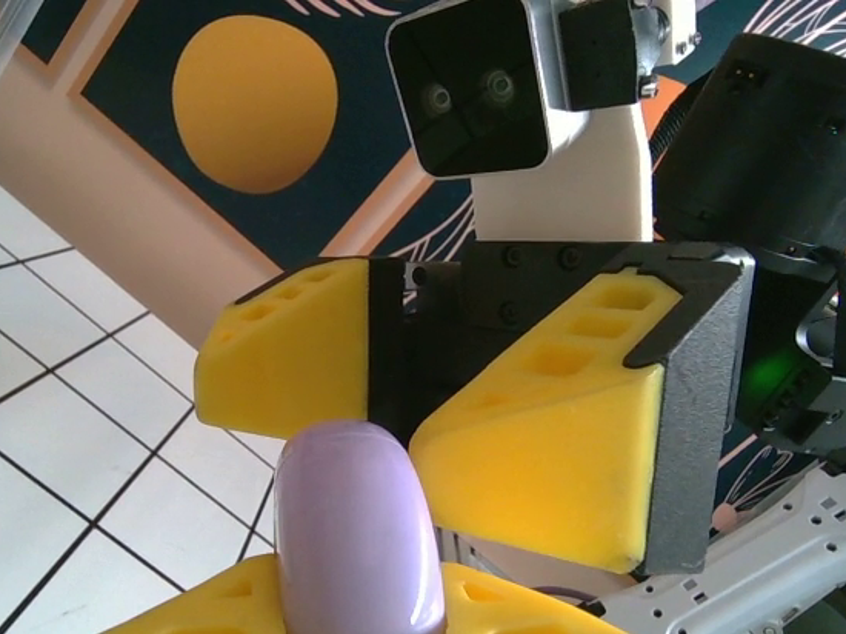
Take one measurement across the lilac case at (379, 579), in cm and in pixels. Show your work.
Physical size: about 1.9 cm
Edges: (282, 586), (442, 576)
Size in the image = sqrt((442 - 282)^2 + (586 - 576)^2) = 160 px
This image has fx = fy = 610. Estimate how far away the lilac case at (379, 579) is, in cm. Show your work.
Distance from the camera = focal length * physical size / size in the image = 610 * 1.9 / 160 = 7.2 cm
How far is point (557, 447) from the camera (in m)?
0.09
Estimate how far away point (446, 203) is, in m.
0.66
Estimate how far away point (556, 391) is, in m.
0.09
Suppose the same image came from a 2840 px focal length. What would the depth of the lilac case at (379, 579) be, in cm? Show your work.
Distance from the camera = focal length * physical size / size in the image = 2840 * 1.9 / 160 = 33.7 cm
